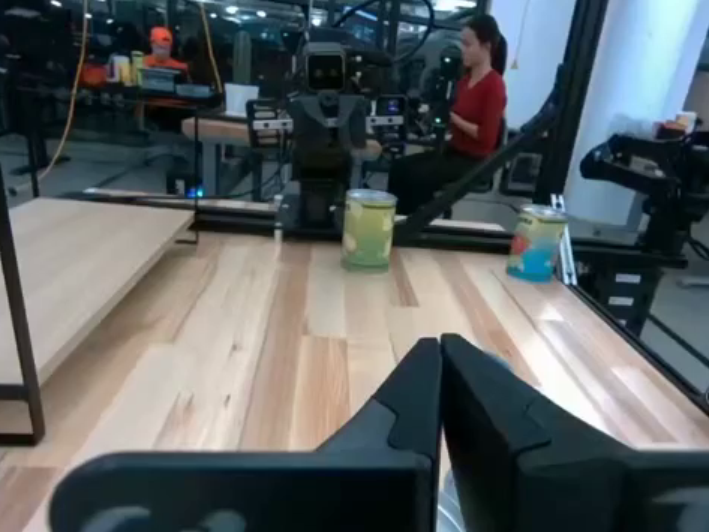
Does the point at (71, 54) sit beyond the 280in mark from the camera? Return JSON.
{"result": false}
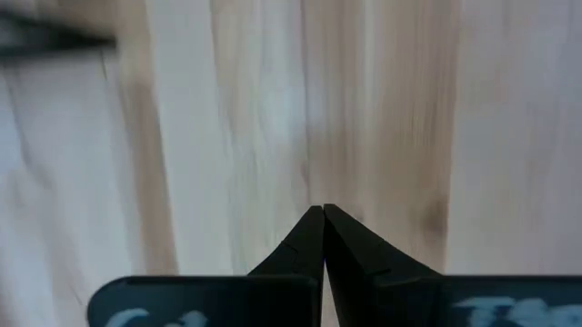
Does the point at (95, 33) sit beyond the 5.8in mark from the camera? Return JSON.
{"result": true}
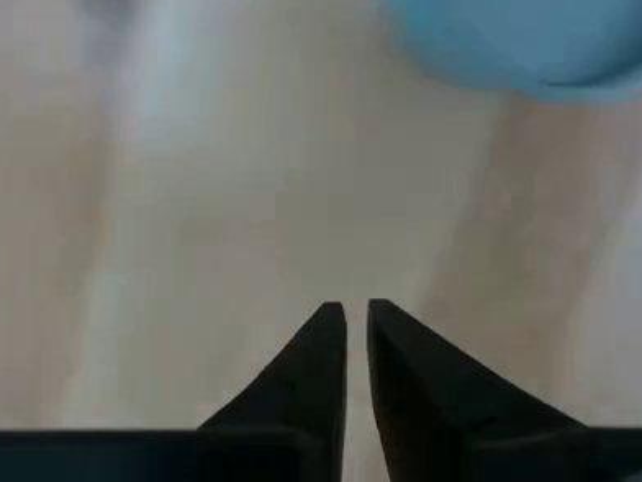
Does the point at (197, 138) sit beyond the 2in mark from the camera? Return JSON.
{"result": true}
